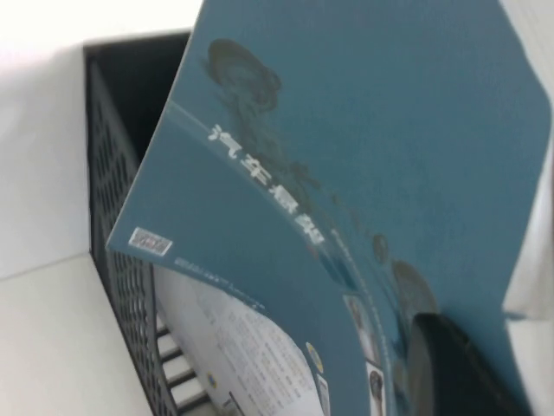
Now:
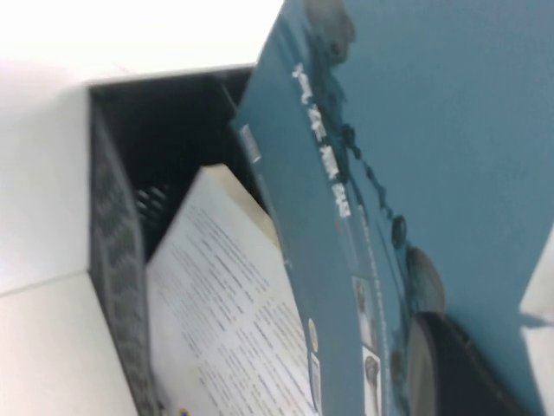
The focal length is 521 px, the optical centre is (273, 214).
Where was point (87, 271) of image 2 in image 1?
[90, 252]
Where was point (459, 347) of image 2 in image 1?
on the gripper
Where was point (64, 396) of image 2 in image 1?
[71, 378]
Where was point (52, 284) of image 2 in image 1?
[55, 265]
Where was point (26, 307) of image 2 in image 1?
[29, 289]
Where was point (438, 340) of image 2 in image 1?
on the gripper
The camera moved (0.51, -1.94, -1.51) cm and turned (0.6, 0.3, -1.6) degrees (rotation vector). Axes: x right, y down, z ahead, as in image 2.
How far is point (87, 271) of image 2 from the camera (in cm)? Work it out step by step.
Match in image 1: (90, 252)
Lens distortion: small
Corrected for the turn = (90, 252) rotated by (-0.6, -0.3, 1.6) degrees = (86, 252)
Shift in y = 252 - 271 = -19 px
Pixels from centre = 252 - 214 = 38 px
Depth = (focal length * move down - pixels from centre * move ahead) / shift = (521 * (-1.94) - 38 * (-1.51)) / (-19) = (-1010.74 - (-57.38)) / (-19) = -953.36 / (-19) = 50.2 cm
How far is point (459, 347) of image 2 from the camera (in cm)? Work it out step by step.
Match in image 1: it moves with the camera, so can't triangulate
Depth by eye: about 9.1 cm
